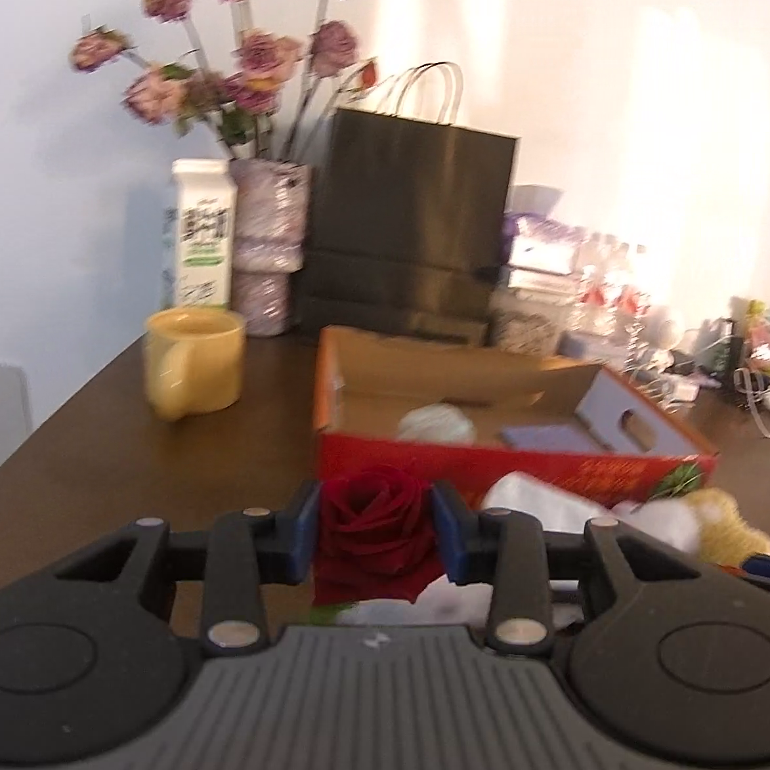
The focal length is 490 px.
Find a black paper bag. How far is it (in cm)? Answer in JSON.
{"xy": [406, 230], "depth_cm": 63.5}
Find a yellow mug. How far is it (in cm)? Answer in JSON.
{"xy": [193, 345], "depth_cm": 40.3}
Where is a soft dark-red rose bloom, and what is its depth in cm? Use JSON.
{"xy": [376, 544], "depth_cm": 13.1}
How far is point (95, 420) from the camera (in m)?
0.387
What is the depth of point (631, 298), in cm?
74.6
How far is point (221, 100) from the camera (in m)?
0.543
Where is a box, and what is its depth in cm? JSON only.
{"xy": [354, 402], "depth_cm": 50.6}
